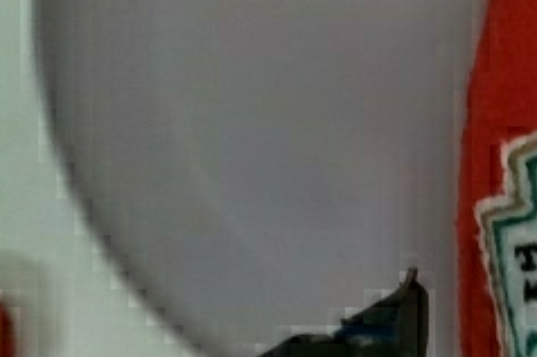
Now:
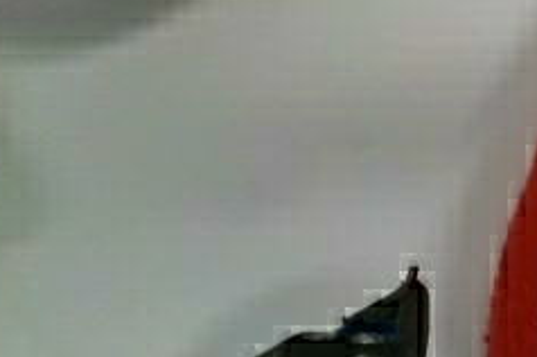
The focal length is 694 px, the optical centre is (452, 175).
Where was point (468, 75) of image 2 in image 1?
out of view
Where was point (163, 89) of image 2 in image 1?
out of view
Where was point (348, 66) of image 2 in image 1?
out of view
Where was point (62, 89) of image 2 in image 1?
out of view
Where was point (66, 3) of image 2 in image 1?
out of view
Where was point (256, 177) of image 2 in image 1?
out of view
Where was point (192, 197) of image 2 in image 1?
out of view
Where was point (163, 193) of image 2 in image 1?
out of view
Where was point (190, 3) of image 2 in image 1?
out of view
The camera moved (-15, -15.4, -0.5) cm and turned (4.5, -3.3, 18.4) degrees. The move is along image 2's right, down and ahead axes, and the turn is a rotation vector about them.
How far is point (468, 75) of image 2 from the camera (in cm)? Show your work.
In image 1: out of view, so can't triangulate
Depth by eye: about 22.6 cm
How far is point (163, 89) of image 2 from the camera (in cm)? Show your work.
In image 1: out of view, so can't triangulate
Depth by eye: about 23.0 cm
